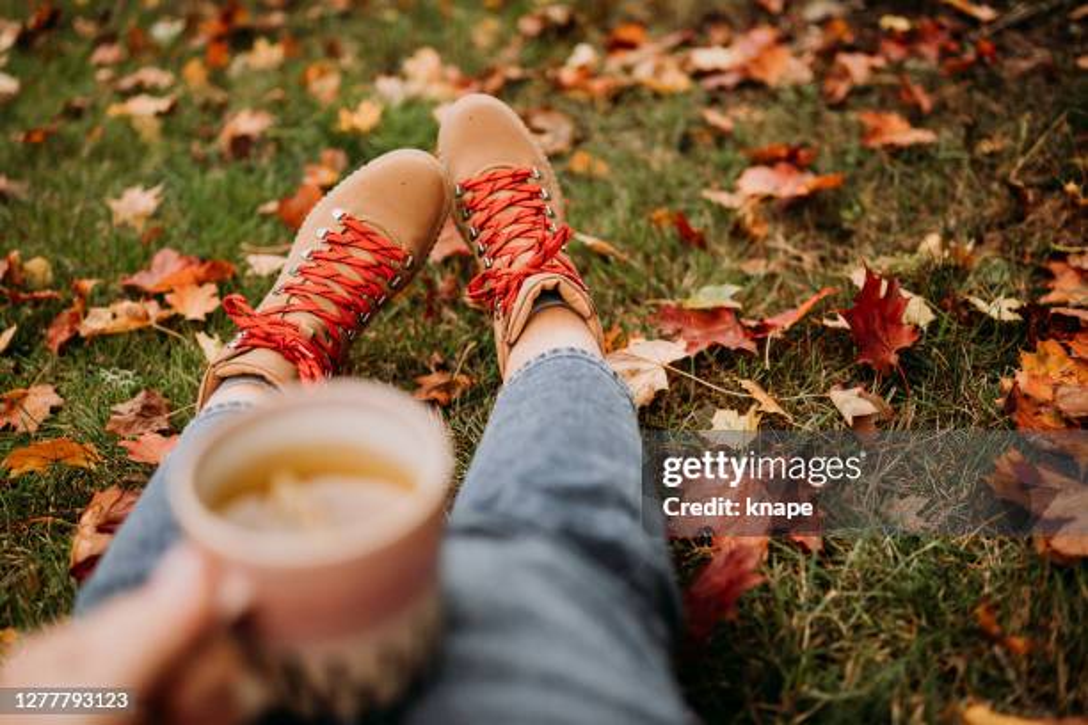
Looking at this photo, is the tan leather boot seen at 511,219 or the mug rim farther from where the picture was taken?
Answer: The tan leather boot, by depth.
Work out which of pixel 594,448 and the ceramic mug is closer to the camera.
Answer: It's the ceramic mug.
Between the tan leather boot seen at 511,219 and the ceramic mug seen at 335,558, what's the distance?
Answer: Around 42.5 cm, point to point.
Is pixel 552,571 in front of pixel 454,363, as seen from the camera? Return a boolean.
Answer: true
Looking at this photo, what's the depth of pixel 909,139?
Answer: It's roughly 85.3 cm from the lens.
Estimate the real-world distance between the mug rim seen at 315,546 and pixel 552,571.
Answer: Around 11.3 cm, point to point.
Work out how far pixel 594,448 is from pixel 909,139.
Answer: That's roughly 45.1 cm.
